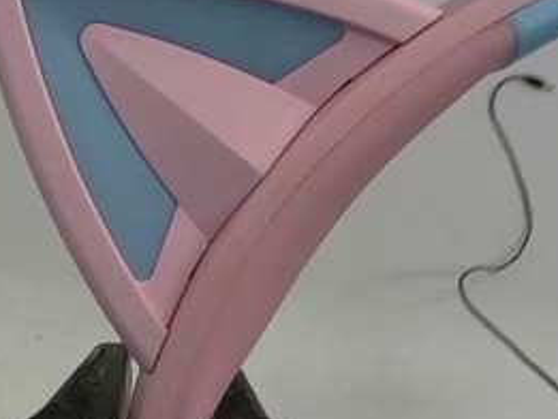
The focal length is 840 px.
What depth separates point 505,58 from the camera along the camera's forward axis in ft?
0.334

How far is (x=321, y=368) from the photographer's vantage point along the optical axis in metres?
0.575

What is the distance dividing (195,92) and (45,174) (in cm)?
2.0

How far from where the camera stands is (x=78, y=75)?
0.096 metres

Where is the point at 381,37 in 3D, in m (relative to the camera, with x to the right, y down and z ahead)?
(0.012, -0.020, 0.099)

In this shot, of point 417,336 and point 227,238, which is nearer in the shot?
point 227,238

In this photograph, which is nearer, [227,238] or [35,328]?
[227,238]

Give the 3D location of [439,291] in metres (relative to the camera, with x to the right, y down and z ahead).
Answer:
(0.121, 0.063, 0.649)

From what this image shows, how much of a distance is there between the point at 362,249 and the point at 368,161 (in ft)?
1.769

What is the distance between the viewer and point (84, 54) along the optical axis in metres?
0.096

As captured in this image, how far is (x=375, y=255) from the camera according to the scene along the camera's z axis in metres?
0.639

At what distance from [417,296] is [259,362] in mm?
148

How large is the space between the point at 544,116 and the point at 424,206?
187mm

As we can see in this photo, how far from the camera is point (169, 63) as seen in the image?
0.319 ft

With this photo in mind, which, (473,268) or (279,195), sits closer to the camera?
(279,195)

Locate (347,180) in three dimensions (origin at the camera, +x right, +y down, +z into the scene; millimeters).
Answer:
(8, -3, 101)

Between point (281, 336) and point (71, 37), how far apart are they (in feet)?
1.602

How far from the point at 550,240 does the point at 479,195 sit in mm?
74

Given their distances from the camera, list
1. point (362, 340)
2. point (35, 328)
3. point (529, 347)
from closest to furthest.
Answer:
point (35, 328), point (362, 340), point (529, 347)

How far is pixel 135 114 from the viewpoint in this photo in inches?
3.84

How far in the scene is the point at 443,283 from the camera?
0.655 metres

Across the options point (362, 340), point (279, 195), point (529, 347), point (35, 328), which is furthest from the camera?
point (529, 347)

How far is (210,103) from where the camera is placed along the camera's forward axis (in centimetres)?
9.8
